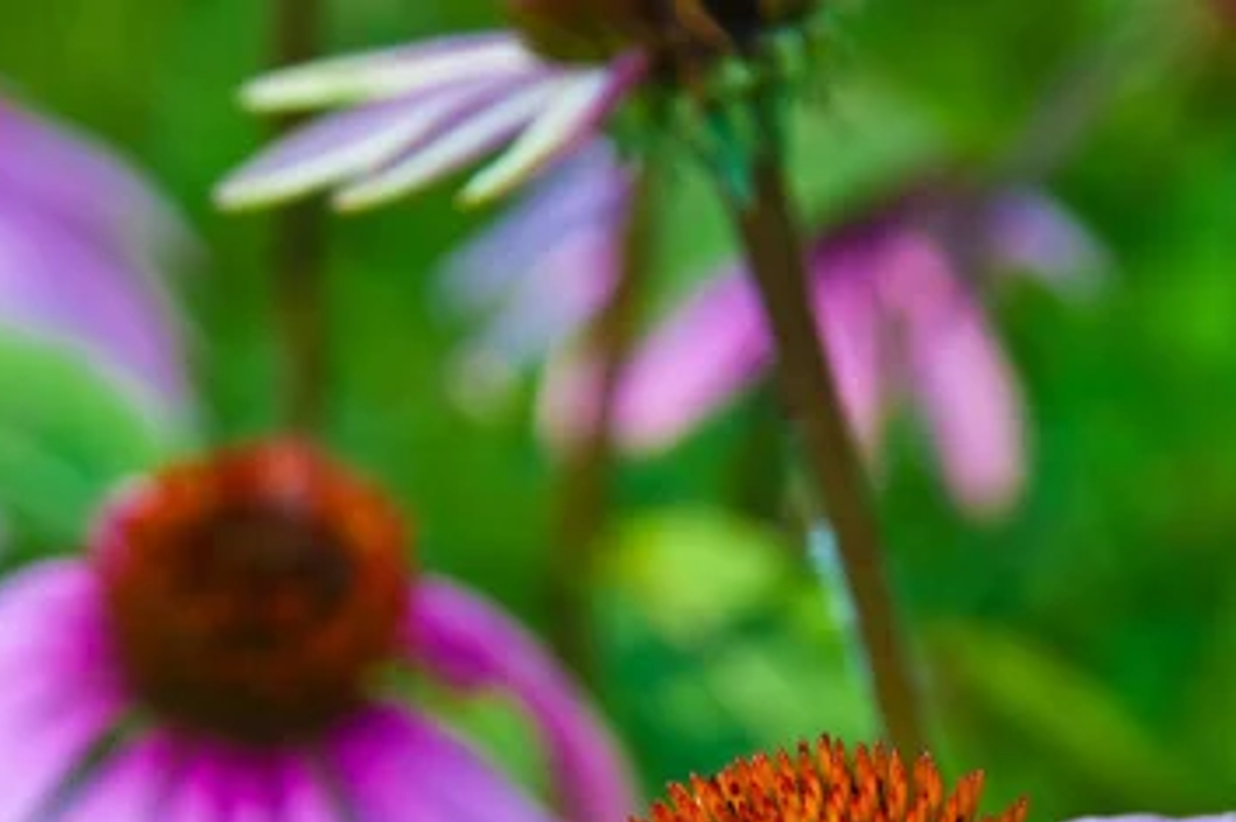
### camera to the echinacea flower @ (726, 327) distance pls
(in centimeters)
57.1

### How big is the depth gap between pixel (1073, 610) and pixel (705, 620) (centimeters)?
12.4

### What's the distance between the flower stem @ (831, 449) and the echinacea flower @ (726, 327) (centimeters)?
23.0

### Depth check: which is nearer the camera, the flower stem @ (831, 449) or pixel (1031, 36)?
flower stem @ (831, 449)

